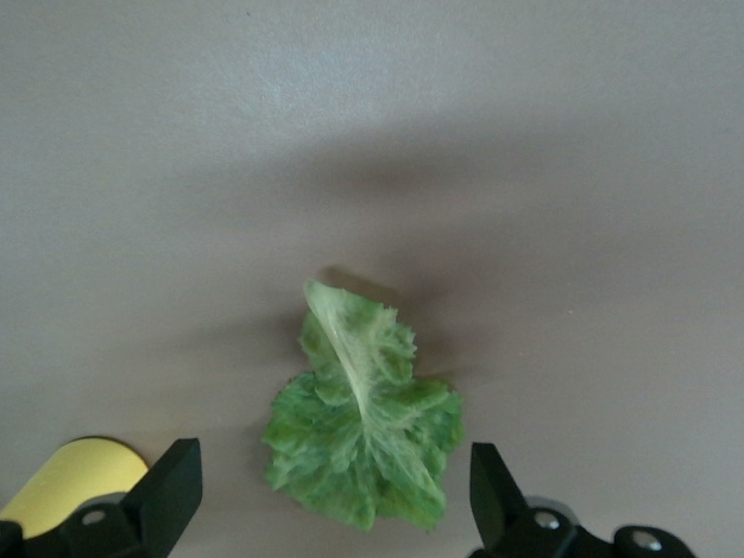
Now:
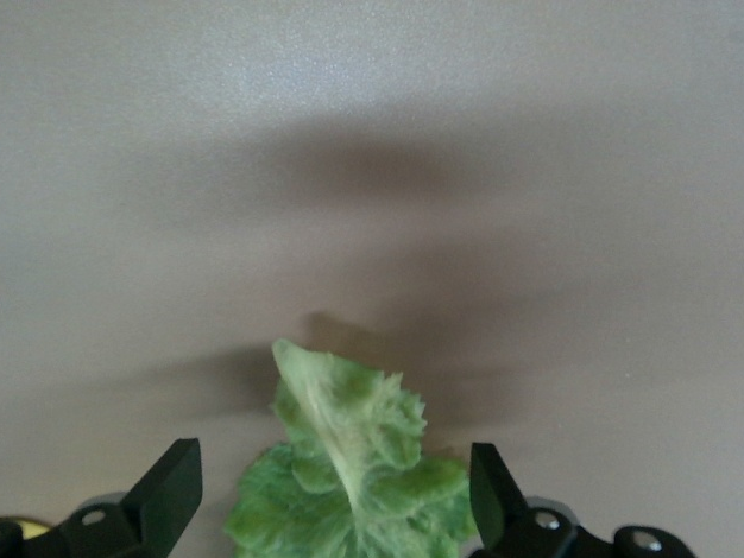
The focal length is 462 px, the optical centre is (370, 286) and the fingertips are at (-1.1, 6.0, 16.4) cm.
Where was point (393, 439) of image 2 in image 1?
[392, 362]
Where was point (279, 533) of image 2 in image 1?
[305, 440]
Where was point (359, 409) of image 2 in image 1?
[365, 332]
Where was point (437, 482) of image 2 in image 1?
[426, 394]
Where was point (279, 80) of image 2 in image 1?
[304, 94]
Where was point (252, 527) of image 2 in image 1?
[284, 436]
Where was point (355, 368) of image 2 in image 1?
[362, 301]
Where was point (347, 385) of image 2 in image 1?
[356, 313]
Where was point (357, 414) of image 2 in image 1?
[364, 336]
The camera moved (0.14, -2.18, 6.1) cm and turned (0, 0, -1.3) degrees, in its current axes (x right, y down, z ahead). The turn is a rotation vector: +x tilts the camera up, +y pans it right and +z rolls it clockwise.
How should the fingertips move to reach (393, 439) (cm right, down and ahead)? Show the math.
In image 1: (392, 362)
Lens distortion: small
Without the rotation = (392, 362) rotated by (0, 0, 1.3) degrees = (390, 362)
Disparity in y = 362 − 439 = -77 px
Pixels from centre = 362 − 286 = 76 px
Depth = (focal length × move down − pixels from centre × move ahead) / disparity = (462 × (-2.18) − 76 × 6.1) / (-77) = (-1007.16 − 463.6) / (-77) = -1470.76 / (-77) = 19.1 cm
Right of the camera = (x − centre x) × depth / focal length = (393 − 370) × 19.1 / 462 = 1.0 cm
Down from the camera = (y − centre y) × depth / focal length = (439 − 286) × 19.1 / 462 = 6.3 cm
Offset = (right, down, depth) − fingertips = (1.0, 6.3, 19.1) − (-1.1, 6.0, 16.4) = (2.1, 0.3, 2.7) cm
Is that point where the fingertips would close? no
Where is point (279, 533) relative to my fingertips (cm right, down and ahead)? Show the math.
In image 1: (305, 440)
Lens distortion: small
Without the rotation = (305, 440) rotated by (0, 0, 1.3) degrees = (302, 438)
Disparity in y = 438 − 533 = -95 px
Pixels from centre = 438 − 286 = 152 px
Depth = (focal length × move down − pixels from centre × move ahead) / disparity = (462 × (-2.18) − 152 × 6.1) / (-95) = (-1007.16 − 927.2) / (-95) = -1934.36 / (-95) = 20.4 cm
Right of the camera = (x − centre x) × depth / focal length = (279 − 370) × 20.4 / 462 = -4.0 cm
Down from the camera = (y − centre y) × depth / focal length = (533 − 286) × 20.4 / 462 = 10.9 cm
Offset = (right, down, depth) − fingertips = (-4.0, 10.9, 20.4) − (-1.1, 6.0, 16.4) = (-2.9, 4.9, 4.0) cm
Is that point where the fingertips would close? no
